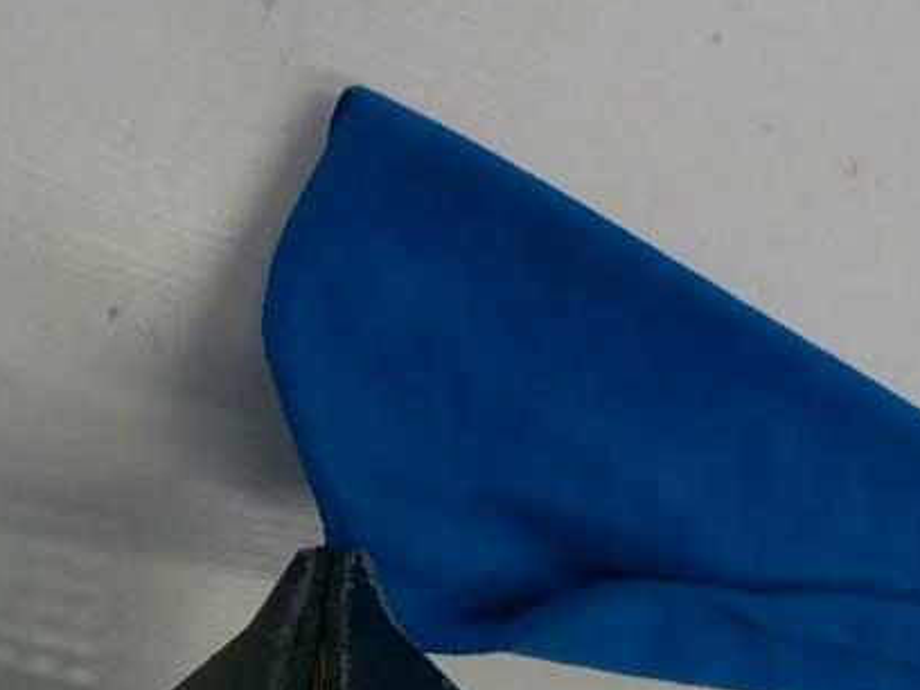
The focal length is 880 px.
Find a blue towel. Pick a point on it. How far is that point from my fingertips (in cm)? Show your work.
Where the fingertips would meet: at (335, 561), depth: about 14.8 cm
Blue towel: at (591, 465), depth: about 27.4 cm
Forward = object depth - fingertip depth = 27.4 - 14.8 = 12.6 cm
Right of the fingertips: about 7.3 cm
Down from the fingertips: about -0.9 cm
Distance = sqrt(forward^2 + right^2 + down^2) = sqrt(12.6^2 + 7.3^2 + (-0.9)^2) = 14.6 cm
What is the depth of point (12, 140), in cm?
19.9
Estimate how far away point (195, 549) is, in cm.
22.9
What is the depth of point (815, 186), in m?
0.301
